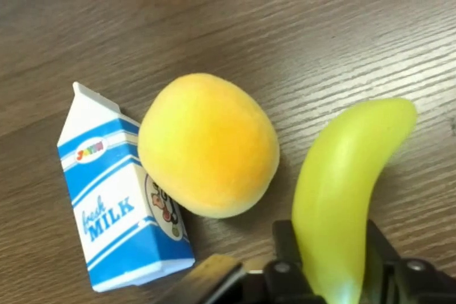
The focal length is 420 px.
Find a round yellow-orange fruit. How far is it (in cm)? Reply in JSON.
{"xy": [208, 144], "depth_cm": 17.4}
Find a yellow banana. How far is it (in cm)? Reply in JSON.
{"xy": [338, 176], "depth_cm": 16.0}
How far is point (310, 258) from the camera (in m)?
0.162
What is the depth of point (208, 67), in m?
0.245
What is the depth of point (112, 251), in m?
0.197
